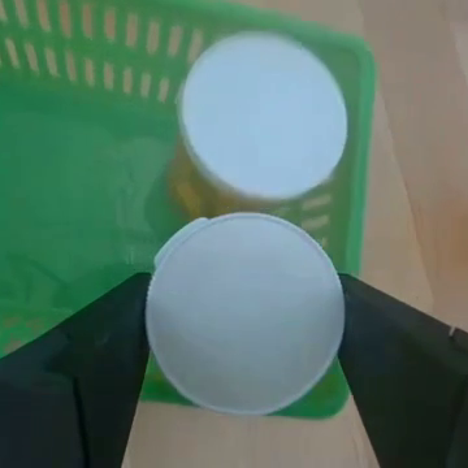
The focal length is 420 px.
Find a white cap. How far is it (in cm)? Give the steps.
Location: (245, 306)
Opposite edges: (245, 213), (245, 414)
Size in pixels = 414 - 213 = 201 px
Actual size ≈ 4.4 cm
Distance from the camera = focal length × actual size / size in pixels = 420 × 4.4 / 201 = 9.2 cm
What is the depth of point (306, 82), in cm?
11.1
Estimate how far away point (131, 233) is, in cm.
16.3
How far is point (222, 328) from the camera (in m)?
0.093
